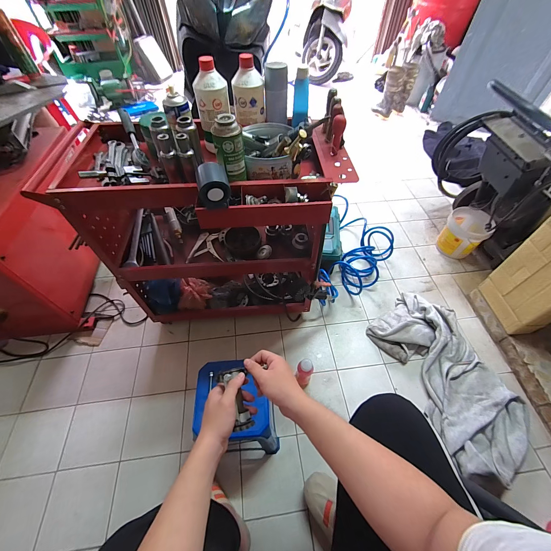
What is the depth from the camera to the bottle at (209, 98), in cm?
71.6
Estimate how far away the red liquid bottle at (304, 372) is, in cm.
96.9
